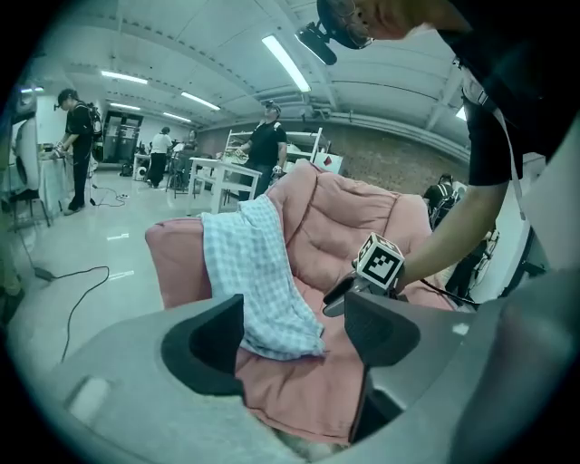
nearer to lens (the surface at (x=334, y=224) / the surface at (x=261, y=260)): surface at (x=261, y=260)
additional distance the surface at (x=230, y=140) beyond the surface at (x=299, y=144) (feet): 1.7
farther one between the surface at (x=192, y=201) and the surface at (x=259, y=191): surface at (x=192, y=201)
depth reading for the surface at (x=389, y=173) (feet): 7.7
the surface at (x=259, y=191)–the surface at (x=192, y=201) distance (feet): 4.9
